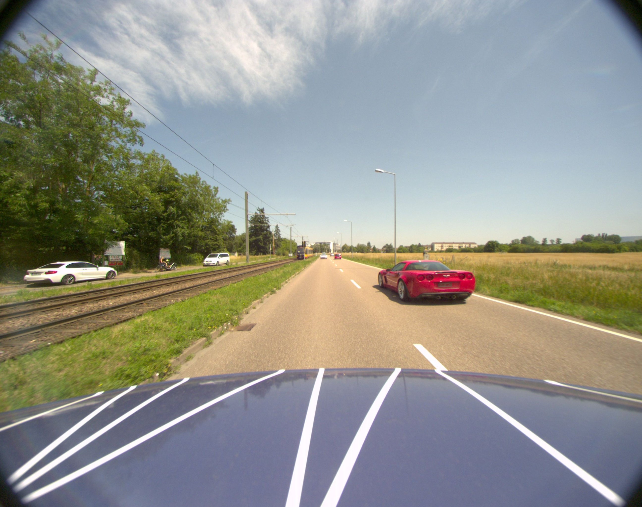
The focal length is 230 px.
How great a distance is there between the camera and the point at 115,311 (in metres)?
6.88

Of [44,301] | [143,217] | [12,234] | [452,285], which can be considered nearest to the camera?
[452,285]

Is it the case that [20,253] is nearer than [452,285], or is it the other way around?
[452,285]

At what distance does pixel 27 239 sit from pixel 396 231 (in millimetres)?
25602

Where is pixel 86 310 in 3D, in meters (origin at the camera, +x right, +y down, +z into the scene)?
(-7.72, 1.77, 7.39)

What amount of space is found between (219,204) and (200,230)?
6.14 m

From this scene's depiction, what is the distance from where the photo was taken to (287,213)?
33980 mm

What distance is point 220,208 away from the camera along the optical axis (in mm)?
37308

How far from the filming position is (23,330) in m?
5.39

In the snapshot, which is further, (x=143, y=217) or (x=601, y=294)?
(x=143, y=217)

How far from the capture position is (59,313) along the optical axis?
710 centimetres

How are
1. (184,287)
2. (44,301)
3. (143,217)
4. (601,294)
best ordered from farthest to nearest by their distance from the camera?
(143,217) → (184,287) → (44,301) → (601,294)

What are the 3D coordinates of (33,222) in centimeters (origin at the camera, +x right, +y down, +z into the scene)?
(-1810, -208, 1411)

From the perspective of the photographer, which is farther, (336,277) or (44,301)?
(336,277)

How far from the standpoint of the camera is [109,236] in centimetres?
1919

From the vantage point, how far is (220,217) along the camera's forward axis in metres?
37.7

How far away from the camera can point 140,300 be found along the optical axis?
28.8 ft

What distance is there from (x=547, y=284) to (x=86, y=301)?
1664 cm

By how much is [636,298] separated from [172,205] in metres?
35.9

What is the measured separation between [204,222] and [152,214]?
14.4 metres

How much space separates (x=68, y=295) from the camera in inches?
380

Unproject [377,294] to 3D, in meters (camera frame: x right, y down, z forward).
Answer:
(2.12, 1.47, 8.62)

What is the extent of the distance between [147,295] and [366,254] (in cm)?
3744
